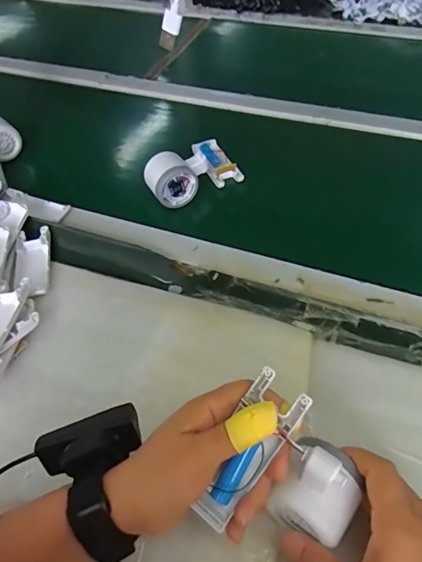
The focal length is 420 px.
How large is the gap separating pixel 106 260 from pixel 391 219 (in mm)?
593

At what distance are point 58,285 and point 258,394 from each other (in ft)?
0.97

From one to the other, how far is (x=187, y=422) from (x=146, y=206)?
77.1cm

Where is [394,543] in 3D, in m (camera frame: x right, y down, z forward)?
(0.108, 0.154, 0.246)

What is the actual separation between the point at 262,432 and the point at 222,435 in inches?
0.99

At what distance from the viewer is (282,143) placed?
849 mm

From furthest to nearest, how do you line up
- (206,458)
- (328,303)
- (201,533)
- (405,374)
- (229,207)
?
(229,207)
(328,303)
(405,374)
(201,533)
(206,458)

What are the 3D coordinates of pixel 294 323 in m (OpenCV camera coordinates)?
(0.087, 0.044, 0.433)

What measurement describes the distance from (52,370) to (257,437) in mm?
247

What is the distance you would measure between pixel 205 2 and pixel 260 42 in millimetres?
195

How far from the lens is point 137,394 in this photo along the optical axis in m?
0.39

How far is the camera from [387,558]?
24.2 centimetres

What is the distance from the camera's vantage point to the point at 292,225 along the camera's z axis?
0.89 meters

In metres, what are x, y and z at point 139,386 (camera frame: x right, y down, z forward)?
(-0.067, 0.099, 0.393)

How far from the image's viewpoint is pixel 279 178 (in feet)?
2.87

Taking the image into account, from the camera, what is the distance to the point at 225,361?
402mm

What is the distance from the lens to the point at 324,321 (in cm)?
43.4

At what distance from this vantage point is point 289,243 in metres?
0.90

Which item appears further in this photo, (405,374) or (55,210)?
(55,210)

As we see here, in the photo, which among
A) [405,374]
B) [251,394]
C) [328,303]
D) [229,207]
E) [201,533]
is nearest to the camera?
[251,394]

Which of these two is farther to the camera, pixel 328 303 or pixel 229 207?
pixel 229 207

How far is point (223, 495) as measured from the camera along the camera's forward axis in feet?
0.90

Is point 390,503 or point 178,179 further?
point 178,179
